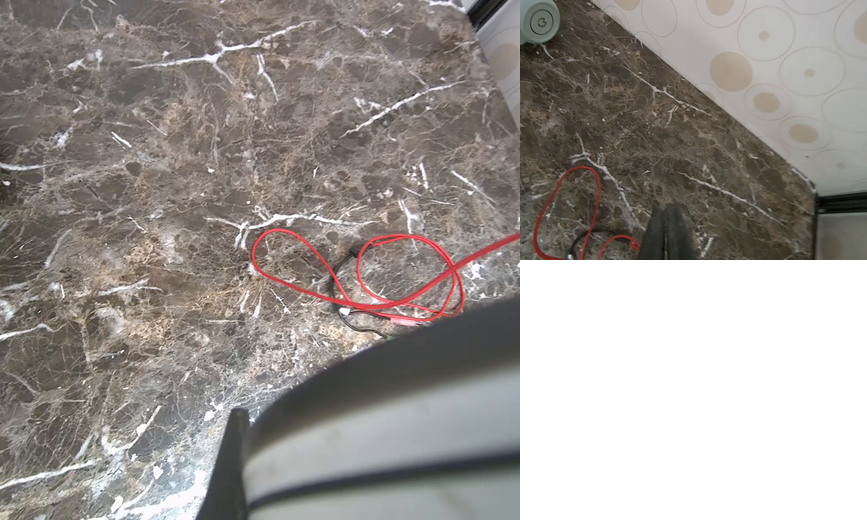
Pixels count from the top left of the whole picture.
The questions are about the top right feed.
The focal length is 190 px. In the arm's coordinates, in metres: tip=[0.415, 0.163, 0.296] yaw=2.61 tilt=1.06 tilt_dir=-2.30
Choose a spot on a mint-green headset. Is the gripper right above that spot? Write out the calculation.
Mint-green headset: pixel (536, 20)
Going straight down, the gripper lands at: (608, 228)
Error right in the picture ≈ -0.200 m
Error up in the picture ≈ 0.337 m
Picture right, in the arm's axes = (cos(yaw), sin(yaw)) = (cos(2.61), sin(2.61)) = (-0.862, 0.507)
Picture up, in the arm's axes = (-sin(yaw), cos(yaw)) = (-0.507, -0.862)
Move = error right * picture right + error up * picture up = -0.200 * (-0.862, 0.507) + 0.337 * (-0.507, -0.862) = (0.002, -0.392) m
Goal = tip + move = (0.415, 0.163) + (0.002, -0.392) = (0.417, -0.229) m
Length of the move = sqrt(0.002^2 + (-0.392)^2) = 0.392 m
Lined up (within 0.02 m)? 0.392 >= 0.02, so no
